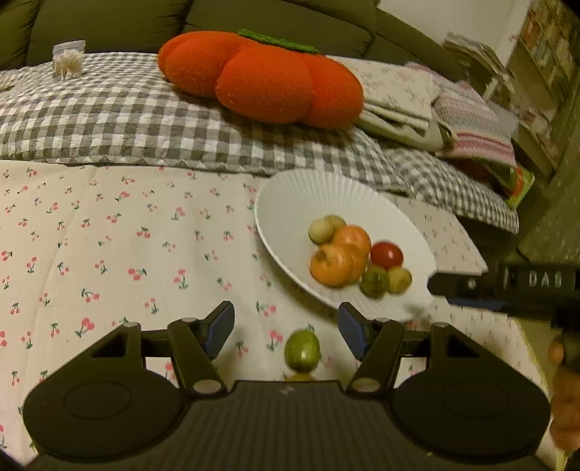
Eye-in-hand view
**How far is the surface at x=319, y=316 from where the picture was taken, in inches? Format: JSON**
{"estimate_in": 9.1}

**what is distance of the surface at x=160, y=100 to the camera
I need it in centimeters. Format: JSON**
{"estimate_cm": 30.2}

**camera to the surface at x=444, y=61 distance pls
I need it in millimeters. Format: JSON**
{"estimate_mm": 783}

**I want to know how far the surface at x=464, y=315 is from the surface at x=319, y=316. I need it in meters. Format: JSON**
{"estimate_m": 0.218}

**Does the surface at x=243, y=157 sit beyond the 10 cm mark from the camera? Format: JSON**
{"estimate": true}

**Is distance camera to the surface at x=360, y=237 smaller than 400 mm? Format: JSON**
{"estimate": true}

